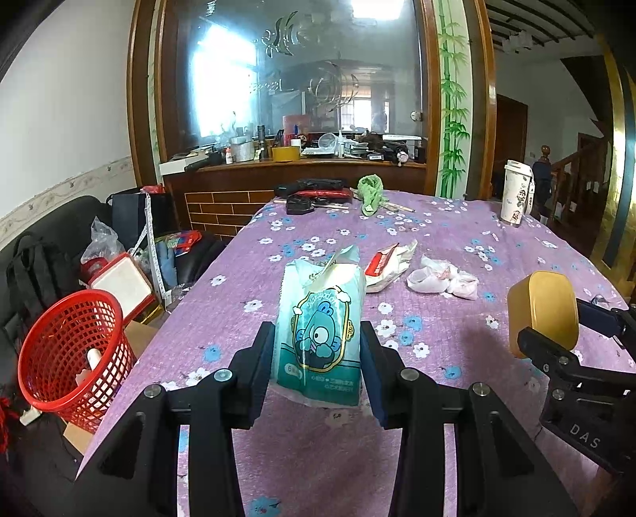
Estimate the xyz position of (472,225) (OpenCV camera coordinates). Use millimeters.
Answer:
(396, -98, 522)

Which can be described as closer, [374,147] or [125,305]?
[125,305]

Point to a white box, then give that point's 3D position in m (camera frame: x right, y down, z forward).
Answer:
[121, 282], at (-0.662, 0.063, 0.635)

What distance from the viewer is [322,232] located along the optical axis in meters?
0.476

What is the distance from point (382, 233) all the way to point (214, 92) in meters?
1.133

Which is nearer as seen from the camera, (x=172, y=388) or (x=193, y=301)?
(x=172, y=388)

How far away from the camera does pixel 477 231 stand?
493 millimetres

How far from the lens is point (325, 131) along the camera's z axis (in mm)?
939

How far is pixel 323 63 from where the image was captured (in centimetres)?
77.2

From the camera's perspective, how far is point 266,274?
1.157 ft

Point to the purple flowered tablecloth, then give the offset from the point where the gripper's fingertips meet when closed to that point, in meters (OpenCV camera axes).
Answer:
[437, 358], offset (0.123, 0.060, 0.082)

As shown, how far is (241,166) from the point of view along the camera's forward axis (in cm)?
88.3

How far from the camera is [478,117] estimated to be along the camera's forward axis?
28.28 inches

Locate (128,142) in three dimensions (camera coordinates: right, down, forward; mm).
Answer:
(-1223, -789, 1082)

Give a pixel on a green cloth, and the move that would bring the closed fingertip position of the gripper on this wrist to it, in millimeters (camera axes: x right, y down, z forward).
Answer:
(370, 193), offset (138, -217, 467)

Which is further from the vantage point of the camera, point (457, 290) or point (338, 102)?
point (338, 102)

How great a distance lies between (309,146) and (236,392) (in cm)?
98.9

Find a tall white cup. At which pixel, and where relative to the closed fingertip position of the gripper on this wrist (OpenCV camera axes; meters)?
(516, 194), offset (0.554, -0.229, 0.356)

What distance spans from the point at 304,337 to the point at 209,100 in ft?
4.387

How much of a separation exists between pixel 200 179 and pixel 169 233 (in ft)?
1.013

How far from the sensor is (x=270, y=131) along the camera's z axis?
96.7 cm

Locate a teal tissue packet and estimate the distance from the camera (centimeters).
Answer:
(320, 326), 10.7 centimeters

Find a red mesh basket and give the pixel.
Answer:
[70, 350]
